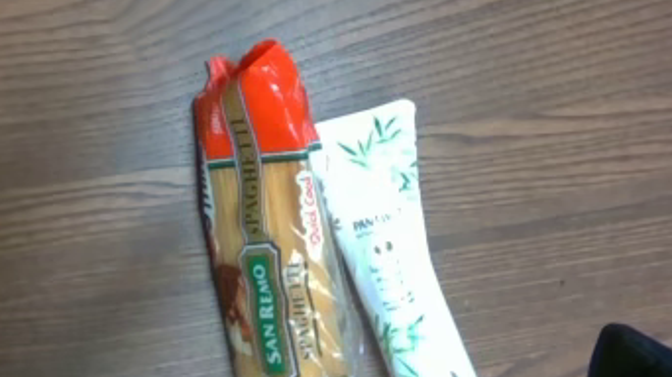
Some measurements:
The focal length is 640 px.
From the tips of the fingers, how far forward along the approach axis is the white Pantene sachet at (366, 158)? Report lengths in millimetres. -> Still 267 millimetres.
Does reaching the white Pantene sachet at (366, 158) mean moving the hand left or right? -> Pretty sure it's right.
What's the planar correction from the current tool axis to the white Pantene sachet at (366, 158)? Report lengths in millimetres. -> It's 73 millimetres to the right and 110 millimetres down.
